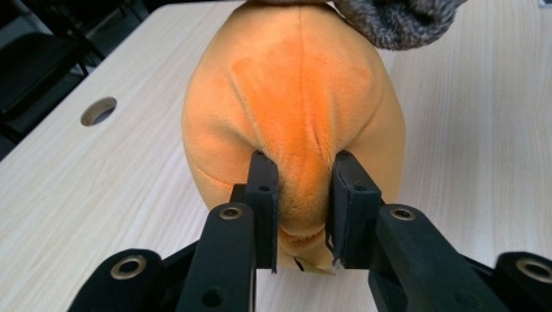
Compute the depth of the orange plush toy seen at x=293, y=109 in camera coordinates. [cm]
approx. 8.5 centimeters

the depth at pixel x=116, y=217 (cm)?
approx. 24.8 centimeters

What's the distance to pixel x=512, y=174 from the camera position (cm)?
approx. 18.9 centimeters

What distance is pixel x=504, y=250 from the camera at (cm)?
approx. 16.5 centimeters

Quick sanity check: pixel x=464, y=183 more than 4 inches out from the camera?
yes

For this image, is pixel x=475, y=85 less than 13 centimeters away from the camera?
no

